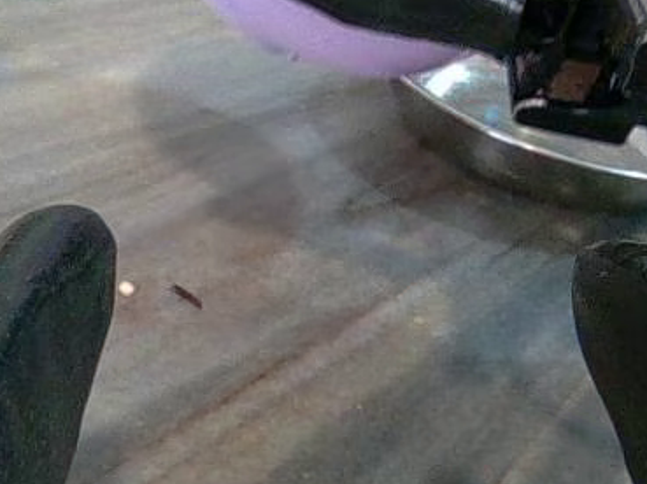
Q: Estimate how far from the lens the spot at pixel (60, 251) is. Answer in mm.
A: About 81 millimeters from the camera.
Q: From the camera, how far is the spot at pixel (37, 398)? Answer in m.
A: That's 0.070 meters.
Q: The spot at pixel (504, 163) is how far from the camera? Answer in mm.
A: Close to 271 millimeters.
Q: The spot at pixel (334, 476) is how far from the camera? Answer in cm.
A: It's 15.7 centimeters away.
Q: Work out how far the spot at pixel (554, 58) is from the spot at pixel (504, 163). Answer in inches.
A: Around 4.9 inches.
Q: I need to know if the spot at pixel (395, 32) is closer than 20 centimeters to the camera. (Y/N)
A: Y
